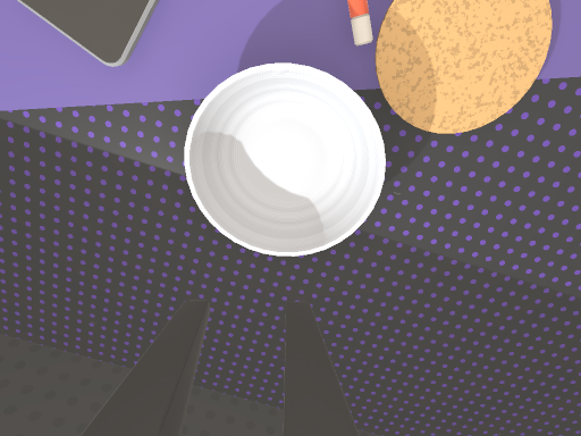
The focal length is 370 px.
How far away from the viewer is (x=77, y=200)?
0.871ft

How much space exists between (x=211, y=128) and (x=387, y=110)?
0.105m

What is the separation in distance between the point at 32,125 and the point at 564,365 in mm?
433

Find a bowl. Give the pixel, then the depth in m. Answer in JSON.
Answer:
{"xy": [285, 159], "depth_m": 0.238}

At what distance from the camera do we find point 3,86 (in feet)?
0.764

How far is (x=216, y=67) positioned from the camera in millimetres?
220

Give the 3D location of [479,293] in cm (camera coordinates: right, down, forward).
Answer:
(14.0, 5.6, 27.8)

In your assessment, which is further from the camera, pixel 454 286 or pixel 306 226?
pixel 454 286

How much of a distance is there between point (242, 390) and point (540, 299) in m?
0.257

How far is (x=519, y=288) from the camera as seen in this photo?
274 millimetres

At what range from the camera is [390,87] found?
0.214 meters

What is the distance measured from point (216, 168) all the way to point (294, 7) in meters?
0.101

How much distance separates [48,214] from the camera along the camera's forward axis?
0.272m

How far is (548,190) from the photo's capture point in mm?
240

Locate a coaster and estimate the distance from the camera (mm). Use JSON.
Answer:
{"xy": [460, 59], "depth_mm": 206}

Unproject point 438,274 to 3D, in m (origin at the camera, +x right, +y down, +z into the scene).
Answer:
(0.108, 0.041, 0.273)

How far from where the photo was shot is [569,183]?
237 millimetres

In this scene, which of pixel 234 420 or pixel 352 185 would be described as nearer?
pixel 352 185

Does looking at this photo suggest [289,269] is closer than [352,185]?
No
